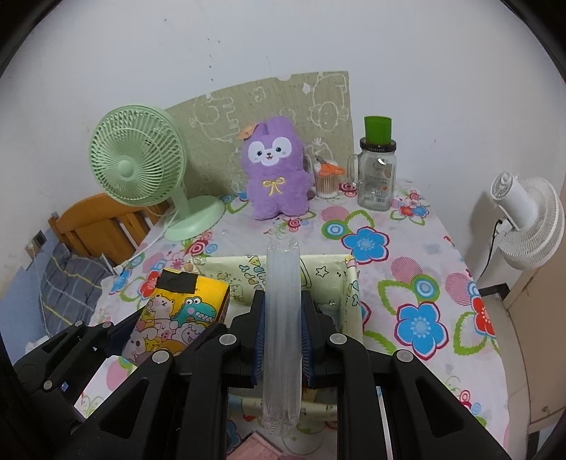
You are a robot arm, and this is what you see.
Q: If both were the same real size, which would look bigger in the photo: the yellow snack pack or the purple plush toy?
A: The yellow snack pack
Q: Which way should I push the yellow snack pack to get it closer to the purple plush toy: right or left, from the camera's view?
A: Right
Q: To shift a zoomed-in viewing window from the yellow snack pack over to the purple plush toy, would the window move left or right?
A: Right
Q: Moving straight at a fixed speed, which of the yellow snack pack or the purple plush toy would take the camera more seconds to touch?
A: The purple plush toy
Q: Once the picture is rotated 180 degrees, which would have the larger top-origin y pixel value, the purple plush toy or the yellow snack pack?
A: The purple plush toy
